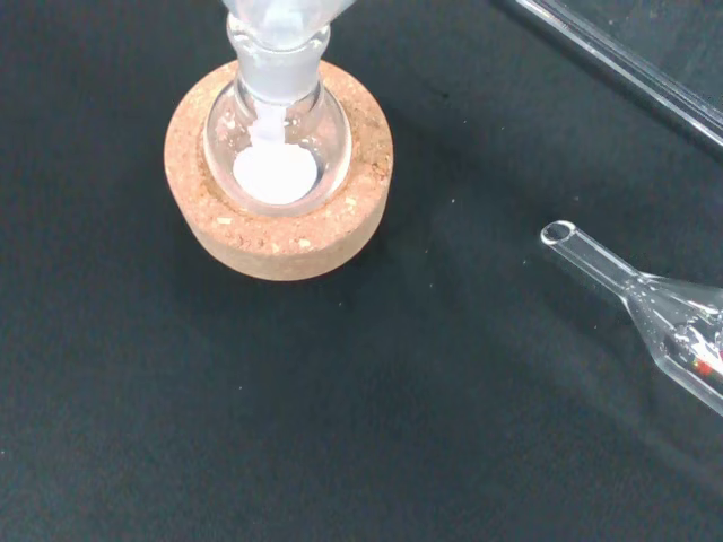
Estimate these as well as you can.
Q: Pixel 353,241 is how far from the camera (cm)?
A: 24.1
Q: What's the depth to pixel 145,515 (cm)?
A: 22.6
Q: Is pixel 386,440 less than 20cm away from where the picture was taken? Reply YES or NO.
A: NO.
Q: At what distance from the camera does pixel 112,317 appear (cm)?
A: 24.5
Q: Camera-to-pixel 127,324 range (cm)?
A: 24.5
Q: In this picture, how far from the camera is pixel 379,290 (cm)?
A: 25.5
